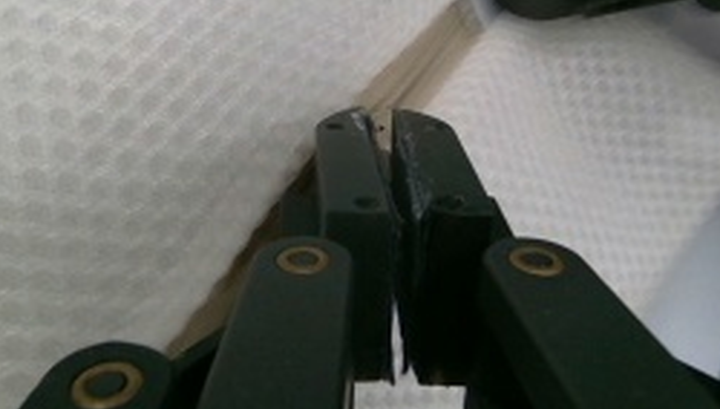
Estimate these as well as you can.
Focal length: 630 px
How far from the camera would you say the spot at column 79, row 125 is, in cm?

9.6

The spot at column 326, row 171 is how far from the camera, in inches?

3.4

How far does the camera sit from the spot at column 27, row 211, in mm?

92

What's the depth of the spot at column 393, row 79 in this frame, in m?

0.129

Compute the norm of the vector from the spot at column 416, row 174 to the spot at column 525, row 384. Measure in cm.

3.3

